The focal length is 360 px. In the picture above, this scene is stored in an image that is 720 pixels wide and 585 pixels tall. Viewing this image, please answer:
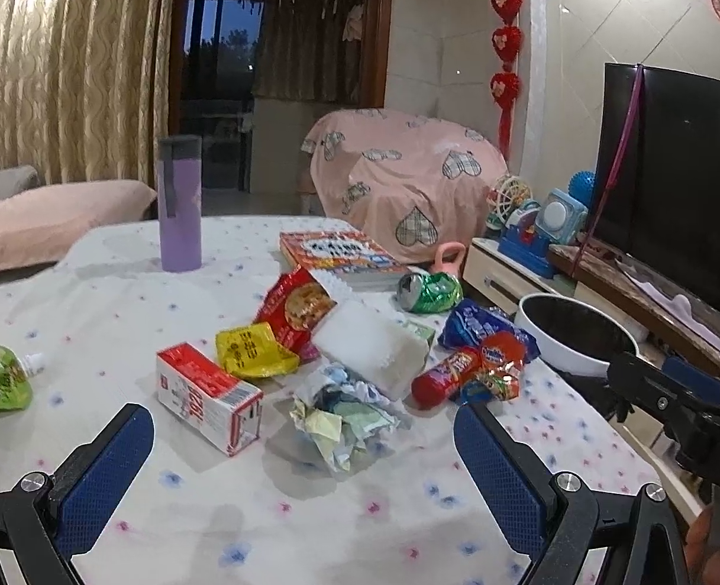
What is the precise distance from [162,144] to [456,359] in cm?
43.5

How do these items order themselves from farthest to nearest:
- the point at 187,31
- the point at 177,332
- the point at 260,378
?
1. the point at 187,31
2. the point at 177,332
3. the point at 260,378

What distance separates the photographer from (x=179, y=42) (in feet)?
5.752

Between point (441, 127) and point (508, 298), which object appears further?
point (441, 127)

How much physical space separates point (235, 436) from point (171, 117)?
235.2 cm

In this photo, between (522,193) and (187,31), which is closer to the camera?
(522,193)

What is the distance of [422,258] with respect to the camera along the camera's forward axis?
5.637 feet

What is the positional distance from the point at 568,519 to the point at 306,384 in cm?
20.6

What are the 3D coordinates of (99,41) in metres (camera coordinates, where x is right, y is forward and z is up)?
(-1.514, 1.410, 1.597)

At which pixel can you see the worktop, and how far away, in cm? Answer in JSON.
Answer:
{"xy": [260, 551], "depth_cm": 16.5}

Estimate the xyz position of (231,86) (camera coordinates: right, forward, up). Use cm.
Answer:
(-120.9, 308.9, 210.1)

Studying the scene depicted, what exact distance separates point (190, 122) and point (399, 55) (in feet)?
7.167

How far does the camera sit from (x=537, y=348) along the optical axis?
14.11 inches

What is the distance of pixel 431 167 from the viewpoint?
67.58 inches

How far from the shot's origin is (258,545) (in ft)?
0.551

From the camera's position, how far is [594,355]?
1.651 feet

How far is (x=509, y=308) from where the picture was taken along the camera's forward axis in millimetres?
1408

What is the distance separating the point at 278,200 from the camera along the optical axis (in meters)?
3.387
